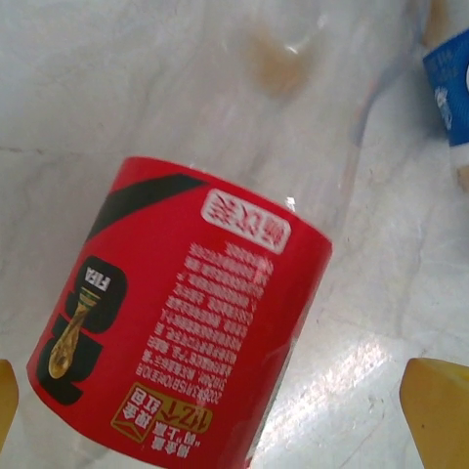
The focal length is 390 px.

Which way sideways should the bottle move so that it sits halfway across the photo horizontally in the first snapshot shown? right
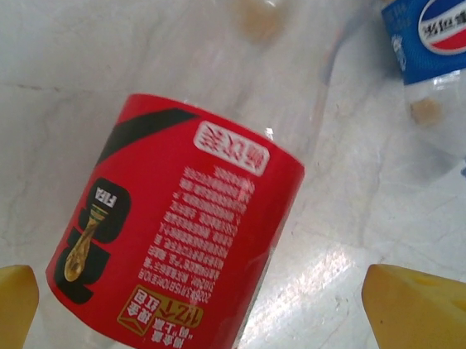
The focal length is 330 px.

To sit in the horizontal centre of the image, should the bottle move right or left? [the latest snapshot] right
